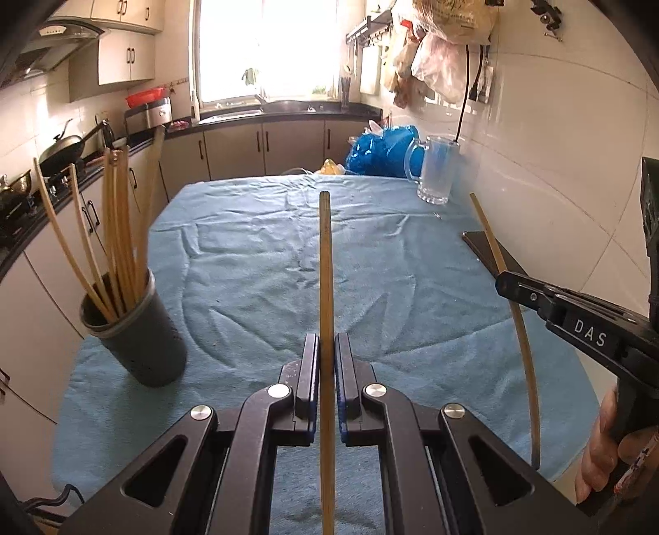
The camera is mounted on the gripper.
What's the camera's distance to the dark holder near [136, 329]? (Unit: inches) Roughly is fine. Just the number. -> 6
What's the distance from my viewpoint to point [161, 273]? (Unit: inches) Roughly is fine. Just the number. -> 13
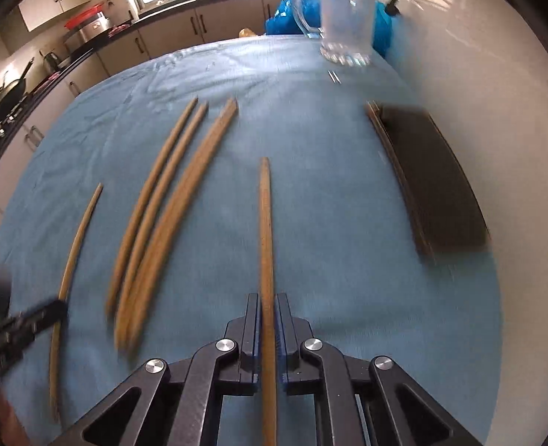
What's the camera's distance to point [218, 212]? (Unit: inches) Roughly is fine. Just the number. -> 6
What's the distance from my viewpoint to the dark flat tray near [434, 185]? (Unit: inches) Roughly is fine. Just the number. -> 6
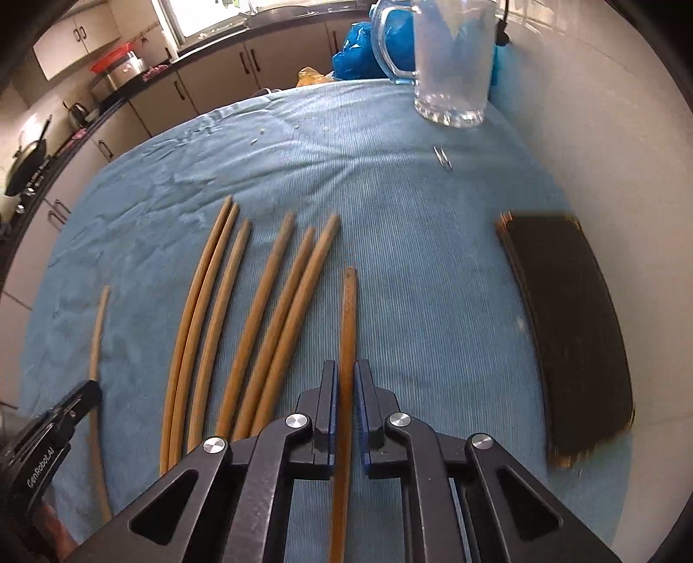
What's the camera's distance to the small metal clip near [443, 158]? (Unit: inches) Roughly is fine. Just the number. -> 7
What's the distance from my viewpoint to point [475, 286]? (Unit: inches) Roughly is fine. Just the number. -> 5
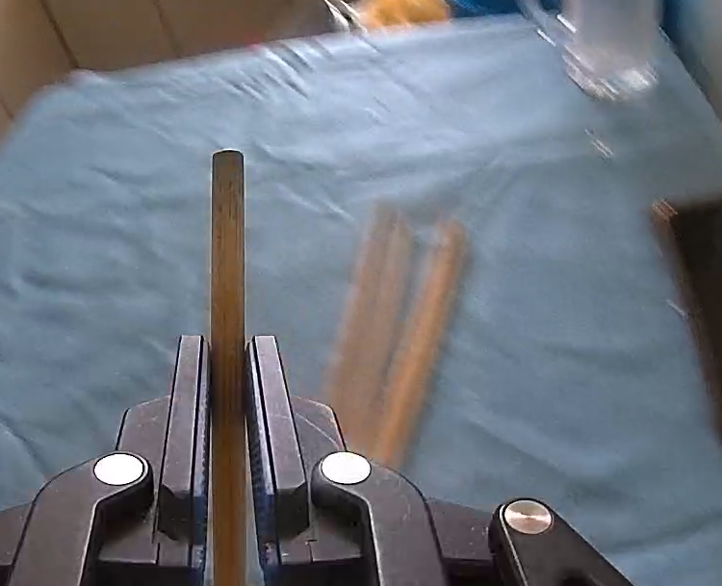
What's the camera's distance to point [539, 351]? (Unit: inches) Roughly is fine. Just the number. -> 12
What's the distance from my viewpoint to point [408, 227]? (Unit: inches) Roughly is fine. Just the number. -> 15
